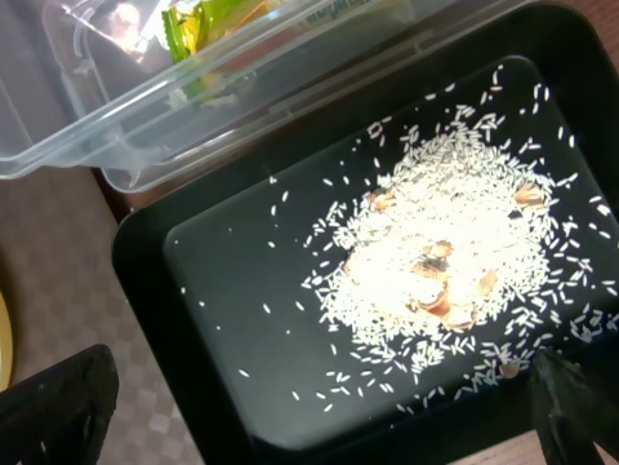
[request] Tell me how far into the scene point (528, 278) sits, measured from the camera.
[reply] Around 23.1 cm
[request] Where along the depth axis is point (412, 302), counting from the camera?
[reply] Around 24.1 cm
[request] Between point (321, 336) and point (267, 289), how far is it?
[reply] Around 4.3 cm
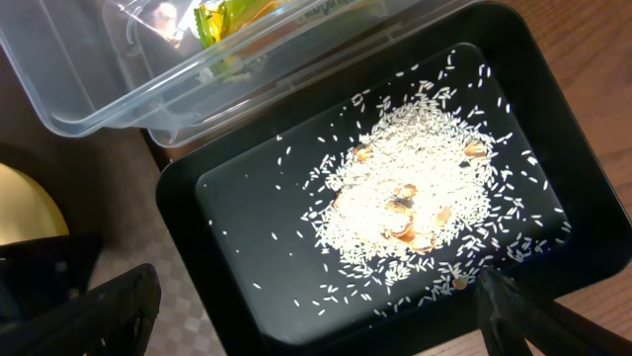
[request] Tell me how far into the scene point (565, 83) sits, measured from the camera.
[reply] Around 22.7 cm
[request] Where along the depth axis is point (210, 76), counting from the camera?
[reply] Around 19.1 cm
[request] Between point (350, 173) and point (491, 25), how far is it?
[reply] Around 13.6 cm
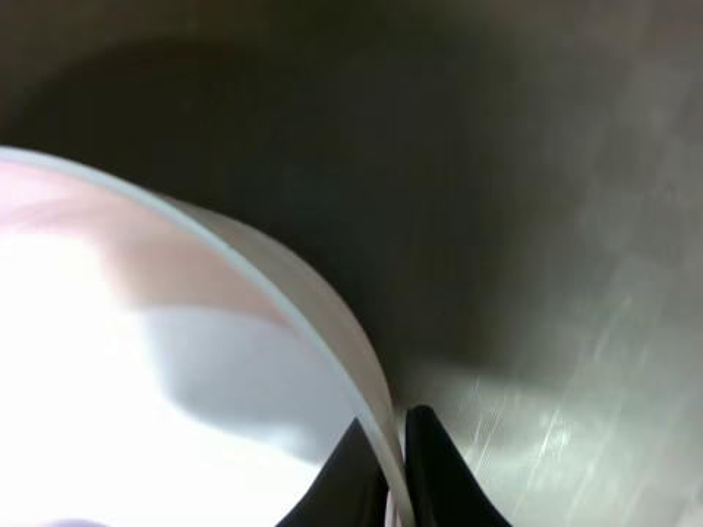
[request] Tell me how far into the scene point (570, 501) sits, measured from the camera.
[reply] Around 11.1 cm
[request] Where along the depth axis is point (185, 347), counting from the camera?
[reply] Around 11.8 cm
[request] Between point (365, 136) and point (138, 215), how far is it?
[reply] Around 5.4 cm
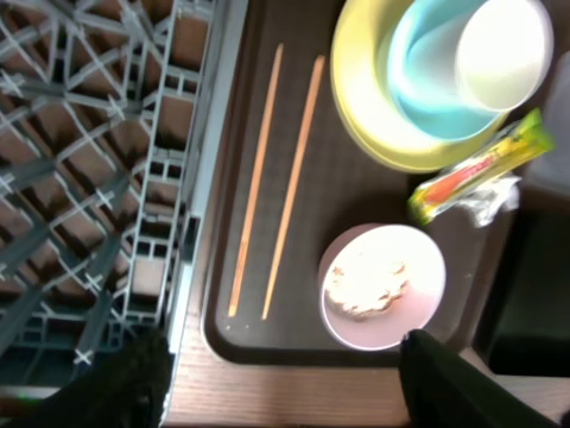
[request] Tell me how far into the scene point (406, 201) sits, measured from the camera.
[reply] Around 38.0 cm
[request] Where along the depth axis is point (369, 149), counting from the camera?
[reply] Around 34.0 cm
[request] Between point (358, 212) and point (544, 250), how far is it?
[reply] Around 23.8 cm
